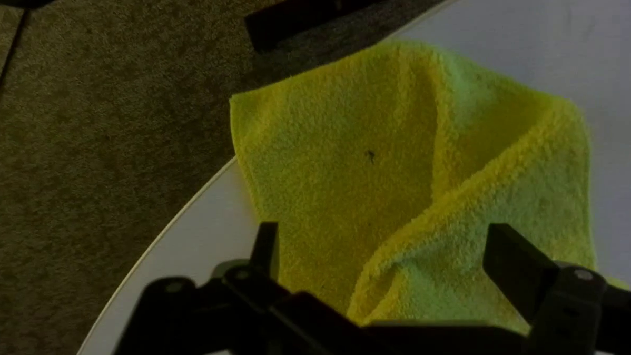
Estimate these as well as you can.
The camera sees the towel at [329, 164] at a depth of 23.4 cm.
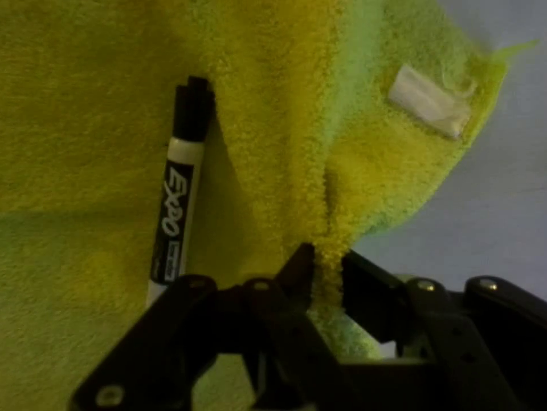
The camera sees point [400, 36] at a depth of 19.8 cm.
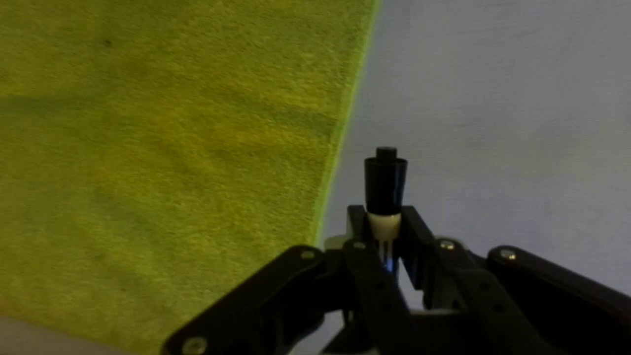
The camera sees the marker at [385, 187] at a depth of 15.2 cm.
